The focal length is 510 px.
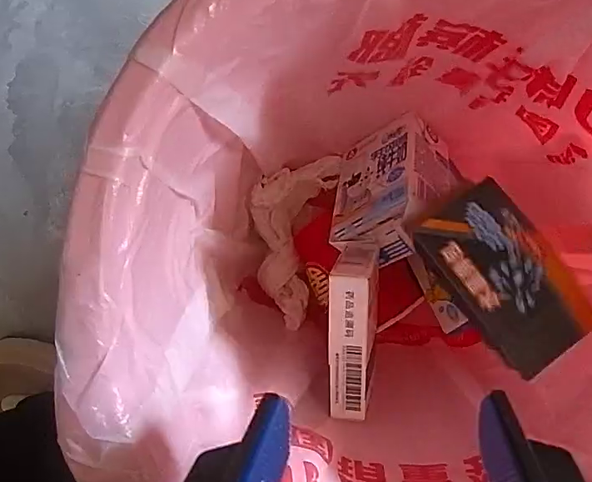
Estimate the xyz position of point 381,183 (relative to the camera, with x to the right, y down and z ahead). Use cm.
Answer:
(5.0, -3.5, 30.0)

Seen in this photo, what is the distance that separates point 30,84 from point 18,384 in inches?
9.42

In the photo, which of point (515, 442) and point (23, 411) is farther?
point (23, 411)

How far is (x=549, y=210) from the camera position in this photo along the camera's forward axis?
0.917 ft

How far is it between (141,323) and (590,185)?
8.99 inches

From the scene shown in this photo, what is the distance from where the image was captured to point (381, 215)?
28.9cm

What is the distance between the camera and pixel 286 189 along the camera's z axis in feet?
1.18

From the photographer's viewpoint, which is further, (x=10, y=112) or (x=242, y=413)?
(x=10, y=112)

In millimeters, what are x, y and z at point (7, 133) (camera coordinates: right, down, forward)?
(-250, -93, 382)

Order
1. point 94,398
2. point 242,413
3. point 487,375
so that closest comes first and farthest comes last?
1. point 94,398
2. point 242,413
3. point 487,375

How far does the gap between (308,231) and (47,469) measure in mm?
231

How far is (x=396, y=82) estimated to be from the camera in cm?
25.6

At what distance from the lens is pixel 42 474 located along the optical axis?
0.20m

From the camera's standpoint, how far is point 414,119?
0.30 m

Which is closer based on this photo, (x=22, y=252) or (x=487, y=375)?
(x=487, y=375)

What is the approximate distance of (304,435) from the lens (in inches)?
9.02

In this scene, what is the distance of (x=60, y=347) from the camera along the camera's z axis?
12.0 cm

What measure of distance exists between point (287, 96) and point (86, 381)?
14.9 centimetres

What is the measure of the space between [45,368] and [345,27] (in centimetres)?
32.6

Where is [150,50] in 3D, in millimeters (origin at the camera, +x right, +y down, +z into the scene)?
(-37, -47, 118)

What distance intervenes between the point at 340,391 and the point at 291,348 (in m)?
0.05

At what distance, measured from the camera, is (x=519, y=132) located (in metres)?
0.27

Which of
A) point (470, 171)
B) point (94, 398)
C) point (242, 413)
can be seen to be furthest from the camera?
point (470, 171)
